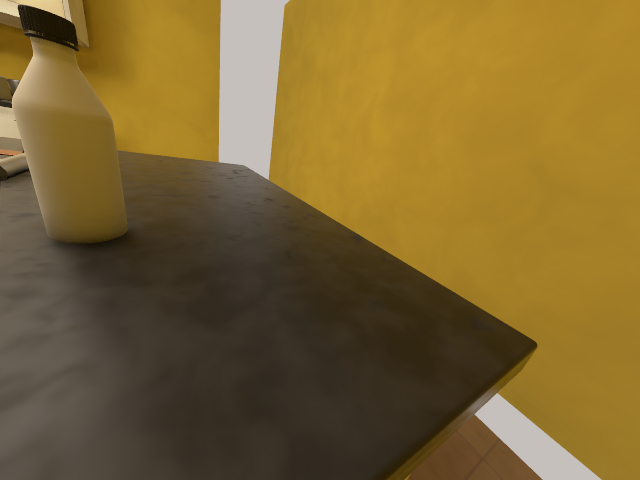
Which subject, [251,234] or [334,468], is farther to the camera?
[251,234]

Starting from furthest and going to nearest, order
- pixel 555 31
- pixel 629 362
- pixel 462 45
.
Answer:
pixel 462 45, pixel 555 31, pixel 629 362

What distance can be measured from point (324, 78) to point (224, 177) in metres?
2.287

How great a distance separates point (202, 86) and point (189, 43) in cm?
39.5

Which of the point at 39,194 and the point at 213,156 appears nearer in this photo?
the point at 39,194

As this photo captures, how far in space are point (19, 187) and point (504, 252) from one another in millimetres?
1635

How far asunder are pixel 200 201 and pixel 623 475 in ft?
5.823

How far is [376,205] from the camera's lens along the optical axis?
1.899m

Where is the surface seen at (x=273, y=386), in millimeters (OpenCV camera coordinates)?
(-28, 89, 141)

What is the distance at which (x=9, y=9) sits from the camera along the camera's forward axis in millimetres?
1639

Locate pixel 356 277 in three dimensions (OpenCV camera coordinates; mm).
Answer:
(45, 46, 283)

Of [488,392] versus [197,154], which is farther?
[197,154]

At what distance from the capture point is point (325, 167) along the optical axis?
249.1 centimetres

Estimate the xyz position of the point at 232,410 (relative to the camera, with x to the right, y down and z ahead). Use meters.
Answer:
(-0.047, 0.092, 0.125)

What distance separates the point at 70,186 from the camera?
0.221 metres

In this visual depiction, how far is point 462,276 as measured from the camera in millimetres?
1358

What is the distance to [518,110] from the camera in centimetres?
110.3

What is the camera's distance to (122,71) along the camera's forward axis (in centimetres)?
236.7

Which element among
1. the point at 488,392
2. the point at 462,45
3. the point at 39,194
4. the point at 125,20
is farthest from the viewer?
the point at 125,20

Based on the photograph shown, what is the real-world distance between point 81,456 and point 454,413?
193 millimetres

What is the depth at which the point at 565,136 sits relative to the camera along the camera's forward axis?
977mm

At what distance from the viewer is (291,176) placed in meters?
3.199
